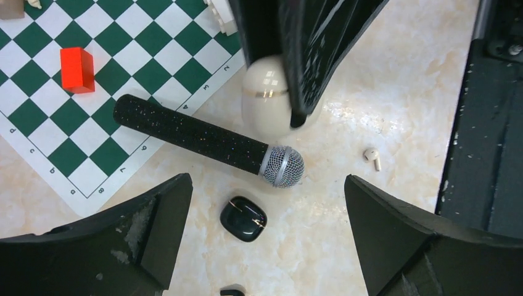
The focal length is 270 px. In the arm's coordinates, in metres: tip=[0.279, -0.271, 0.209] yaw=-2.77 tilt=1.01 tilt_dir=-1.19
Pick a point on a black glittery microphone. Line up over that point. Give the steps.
Black glittery microphone: at (271, 161)
Going straight down, the gripper lands at: (267, 183)
Gap right in the image ~ 0.004 m
Gap up in the image ~ 0.024 m
Image right, in the arm's axes = (cos(yaw), sin(yaw)) = (cos(-2.77), sin(-2.77)) = (-0.932, -0.363)
Image up, in the arm's axes = (-sin(yaw), cos(yaw)) = (0.363, -0.932)
Move = gap right * image right + gap up * image up = 0.004 * (-0.932, -0.363) + 0.024 * (0.363, -0.932) = (0.005, -0.024) m
Goal = tip + move = (0.279, -0.271) + (0.005, -0.024) = (0.284, -0.295) m
Distance to move = sqrt(0.005**2 + (-0.024)**2) = 0.025 m
Lined up already (within 0.02 m)? 0.025 >= 0.02, so no
